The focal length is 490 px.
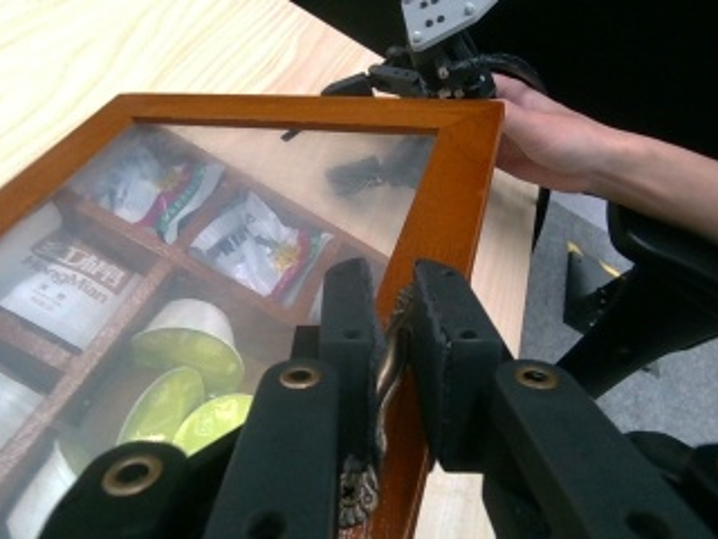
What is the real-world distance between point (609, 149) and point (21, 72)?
0.396 metres

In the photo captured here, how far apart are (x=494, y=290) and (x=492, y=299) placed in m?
0.010

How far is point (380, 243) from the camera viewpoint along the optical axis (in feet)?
0.597

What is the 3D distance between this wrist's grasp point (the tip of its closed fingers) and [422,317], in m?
0.023

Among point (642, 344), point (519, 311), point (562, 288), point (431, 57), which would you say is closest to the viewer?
point (431, 57)

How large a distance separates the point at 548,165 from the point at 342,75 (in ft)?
0.684

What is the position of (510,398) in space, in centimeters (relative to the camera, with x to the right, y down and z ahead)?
(2.1, 1.8, 6.8)

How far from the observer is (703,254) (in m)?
0.389

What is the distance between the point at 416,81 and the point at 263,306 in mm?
243

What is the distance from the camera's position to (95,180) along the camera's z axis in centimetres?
22.9

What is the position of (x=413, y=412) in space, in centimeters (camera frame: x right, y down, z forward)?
(1.1, 2.9, 10.1)

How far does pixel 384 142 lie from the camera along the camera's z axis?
0.225 meters

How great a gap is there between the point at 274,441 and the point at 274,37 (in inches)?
17.59

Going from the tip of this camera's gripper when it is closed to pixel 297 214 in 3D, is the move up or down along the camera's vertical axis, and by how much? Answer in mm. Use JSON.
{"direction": "up", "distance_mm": 31}

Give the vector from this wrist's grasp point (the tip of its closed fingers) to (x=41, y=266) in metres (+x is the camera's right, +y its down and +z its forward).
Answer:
(-0.137, -0.009, 0.081)

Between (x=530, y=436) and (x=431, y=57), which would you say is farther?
(x=431, y=57)

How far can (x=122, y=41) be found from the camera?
0.353 meters

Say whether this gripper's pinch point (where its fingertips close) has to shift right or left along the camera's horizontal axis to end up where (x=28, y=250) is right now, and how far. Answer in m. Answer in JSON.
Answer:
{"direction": "left", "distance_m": 0.145}

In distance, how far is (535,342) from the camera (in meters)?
1.456

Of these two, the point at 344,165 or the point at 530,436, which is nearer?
the point at 530,436

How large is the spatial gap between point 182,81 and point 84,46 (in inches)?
2.71

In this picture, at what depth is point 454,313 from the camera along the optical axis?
8.6 cm

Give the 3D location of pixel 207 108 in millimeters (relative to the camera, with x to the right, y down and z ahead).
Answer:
(-82, -87, 261)

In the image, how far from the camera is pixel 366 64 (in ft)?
1.564

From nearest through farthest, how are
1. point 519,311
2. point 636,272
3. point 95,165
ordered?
point 95,165
point 519,311
point 636,272

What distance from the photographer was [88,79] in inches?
12.65
